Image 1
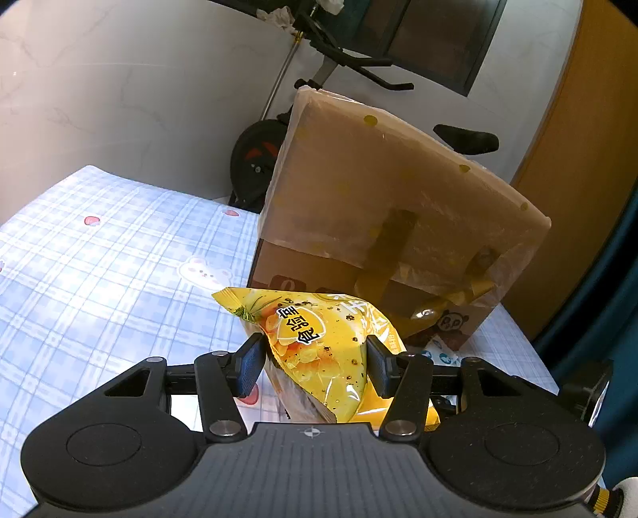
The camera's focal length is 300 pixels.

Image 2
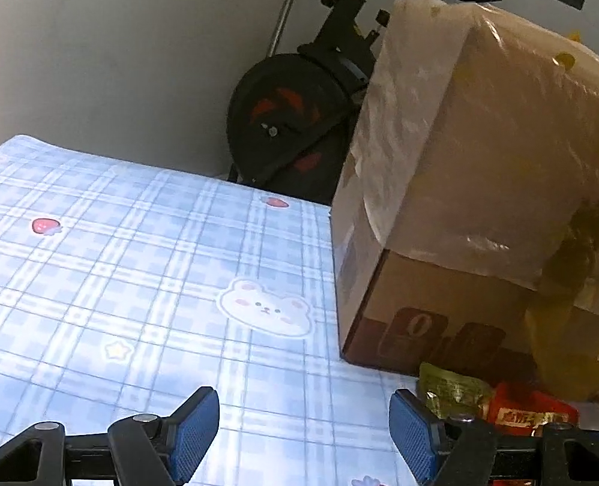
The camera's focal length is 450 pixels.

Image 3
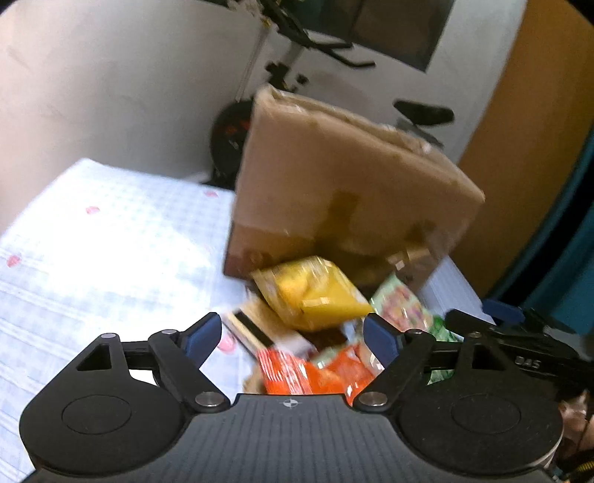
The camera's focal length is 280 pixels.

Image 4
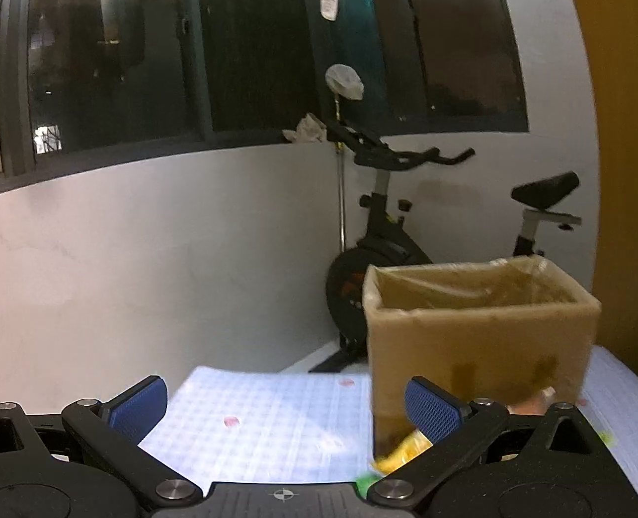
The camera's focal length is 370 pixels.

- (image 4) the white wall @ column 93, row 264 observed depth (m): 0.957
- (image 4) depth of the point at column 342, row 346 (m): 1.640
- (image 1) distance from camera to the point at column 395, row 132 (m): 0.196
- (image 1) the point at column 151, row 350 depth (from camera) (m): 0.227
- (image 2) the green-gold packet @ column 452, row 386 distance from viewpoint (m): 0.259
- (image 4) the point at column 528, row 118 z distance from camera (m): 1.152
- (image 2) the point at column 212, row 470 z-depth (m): 0.201
